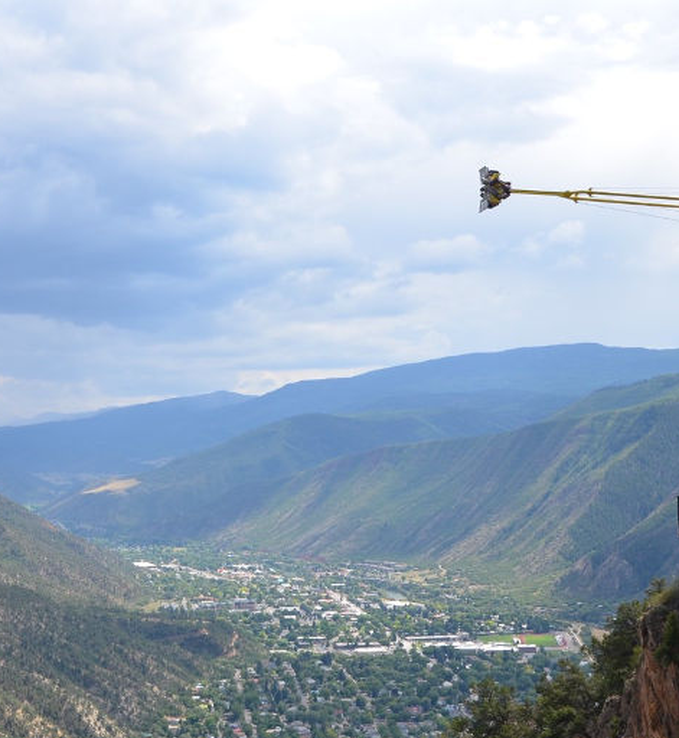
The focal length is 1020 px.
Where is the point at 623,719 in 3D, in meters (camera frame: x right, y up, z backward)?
(8.79, -10.89, -31.82)

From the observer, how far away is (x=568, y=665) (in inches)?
1568

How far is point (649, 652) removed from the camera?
28.8 metres

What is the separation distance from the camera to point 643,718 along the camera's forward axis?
29327 millimetres

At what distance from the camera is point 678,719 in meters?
27.5

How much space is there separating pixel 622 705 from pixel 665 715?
4.19 metres

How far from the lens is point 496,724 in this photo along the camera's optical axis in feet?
137

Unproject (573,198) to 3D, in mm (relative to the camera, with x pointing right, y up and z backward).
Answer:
(9177, 6712, -40980)

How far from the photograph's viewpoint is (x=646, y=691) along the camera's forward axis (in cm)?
2907

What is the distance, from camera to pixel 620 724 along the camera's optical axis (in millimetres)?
32084

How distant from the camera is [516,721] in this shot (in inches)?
1591

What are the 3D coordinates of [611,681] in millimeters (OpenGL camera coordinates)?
(9542, -10966, -36048)

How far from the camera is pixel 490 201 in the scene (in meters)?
36.9
